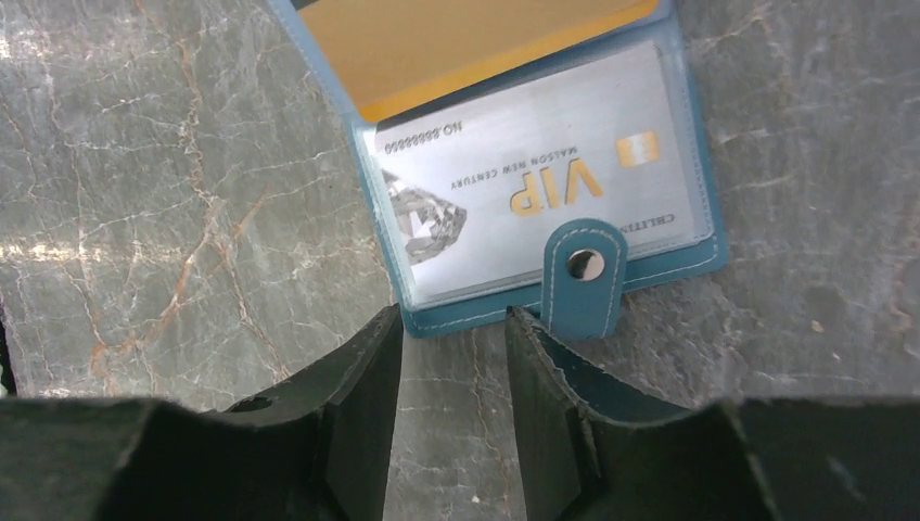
Align with the teal card holder at (x=573, y=303): left or right? Right, no doubt.
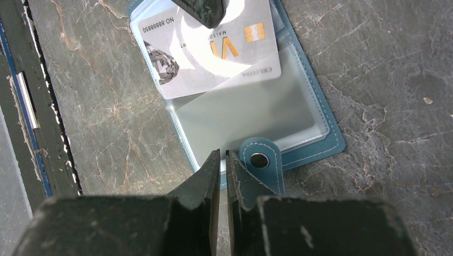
Align with the card holder at (x=275, y=109): left or right? Right, no doubt.
